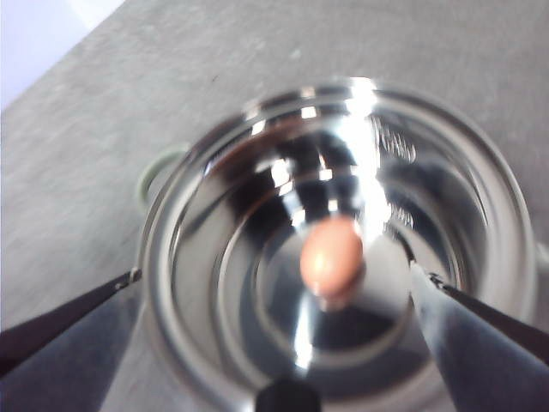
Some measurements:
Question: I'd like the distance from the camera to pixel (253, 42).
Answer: 58.1 cm

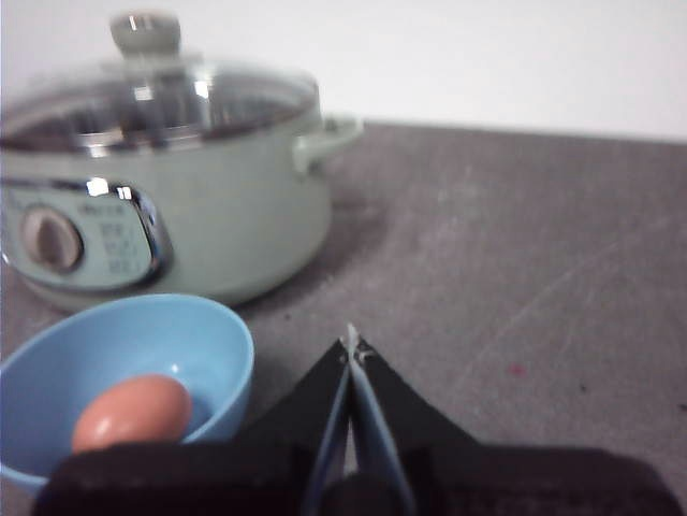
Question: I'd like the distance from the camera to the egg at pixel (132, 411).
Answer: 23.2 cm

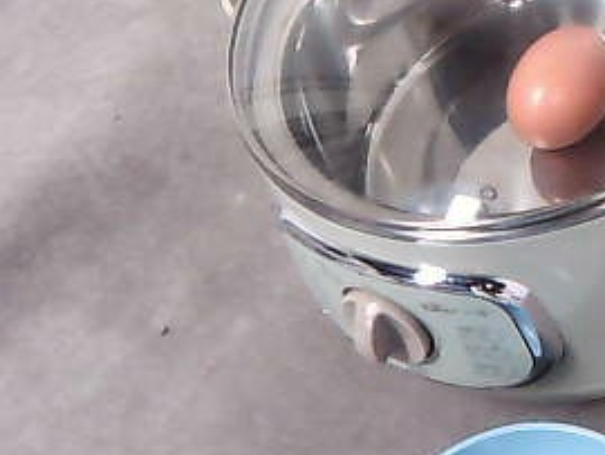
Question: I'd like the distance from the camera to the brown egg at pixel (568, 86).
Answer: 41.4 cm

